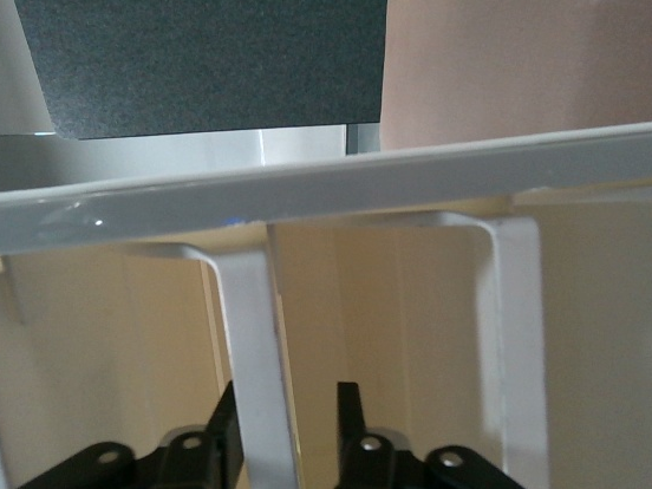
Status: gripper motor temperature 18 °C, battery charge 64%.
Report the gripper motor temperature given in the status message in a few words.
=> 18 °C
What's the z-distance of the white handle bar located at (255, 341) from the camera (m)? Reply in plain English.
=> The z-distance from the camera to the white handle bar located at (255, 341) is 0.11 m.
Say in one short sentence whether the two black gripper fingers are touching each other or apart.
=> The two black gripper fingers are apart.
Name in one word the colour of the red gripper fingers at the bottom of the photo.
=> Black
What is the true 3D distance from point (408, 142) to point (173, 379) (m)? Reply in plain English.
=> Measured in 3D, the distance from point (408, 142) to point (173, 379) is 0.34 m.
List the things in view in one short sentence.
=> There is a long pale bar across the view, two pale bracket-like supports, a dark grey speckled panel, a pinkish surface, light wood-coloured panels and two black gripper fingers.
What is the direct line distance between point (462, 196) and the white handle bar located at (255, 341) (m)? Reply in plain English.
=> The segment joining point (462, 196) and the white handle bar located at (255, 341) has a length of 0.06 m.
